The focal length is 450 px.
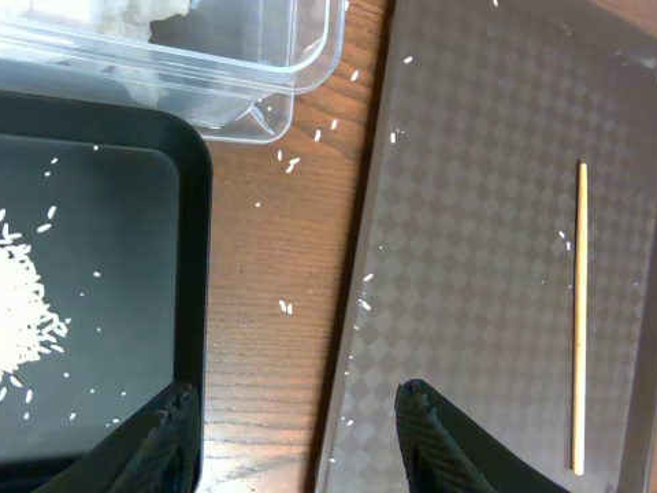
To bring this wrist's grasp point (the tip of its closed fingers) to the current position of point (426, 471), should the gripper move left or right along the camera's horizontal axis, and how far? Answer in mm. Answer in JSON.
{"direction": "right", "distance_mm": 26}

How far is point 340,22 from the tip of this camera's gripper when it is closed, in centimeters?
12.4

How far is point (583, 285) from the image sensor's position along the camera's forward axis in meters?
0.360

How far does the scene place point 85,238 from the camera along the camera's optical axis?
0.209 metres

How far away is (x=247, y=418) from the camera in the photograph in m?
0.251

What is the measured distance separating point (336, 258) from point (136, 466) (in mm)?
215

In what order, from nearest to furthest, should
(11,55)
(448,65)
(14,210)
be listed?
(11,55)
(14,210)
(448,65)

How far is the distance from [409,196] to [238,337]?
0.452 ft

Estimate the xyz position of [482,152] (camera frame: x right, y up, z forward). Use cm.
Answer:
(10.5, 6.4, 31.3)

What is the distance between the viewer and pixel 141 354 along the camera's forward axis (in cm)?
22.3

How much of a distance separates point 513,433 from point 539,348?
6.5 cm

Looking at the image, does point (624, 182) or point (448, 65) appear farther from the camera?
point (624, 182)

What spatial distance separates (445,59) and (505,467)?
0.286 m

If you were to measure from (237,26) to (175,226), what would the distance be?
0.113 meters

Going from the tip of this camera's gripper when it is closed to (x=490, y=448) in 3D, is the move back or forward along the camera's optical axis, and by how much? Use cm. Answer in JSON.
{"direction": "back", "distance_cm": 2.9}

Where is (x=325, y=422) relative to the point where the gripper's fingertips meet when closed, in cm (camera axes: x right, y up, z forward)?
(0.6, -7.4, 17.7)

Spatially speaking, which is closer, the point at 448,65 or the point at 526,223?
the point at 448,65

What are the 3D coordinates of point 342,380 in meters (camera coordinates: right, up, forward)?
(0.008, -0.081, 0.273)

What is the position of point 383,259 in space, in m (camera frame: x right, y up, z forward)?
(0.034, -0.008, 0.282)

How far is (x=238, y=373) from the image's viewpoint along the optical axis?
248mm

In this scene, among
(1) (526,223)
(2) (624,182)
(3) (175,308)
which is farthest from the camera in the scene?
(2) (624,182)

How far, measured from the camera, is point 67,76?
5.71 inches

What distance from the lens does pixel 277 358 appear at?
0.258 meters

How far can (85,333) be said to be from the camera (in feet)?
0.690

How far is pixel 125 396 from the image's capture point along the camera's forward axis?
0.220 m

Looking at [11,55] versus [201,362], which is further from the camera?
[201,362]

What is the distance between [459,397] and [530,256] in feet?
0.376
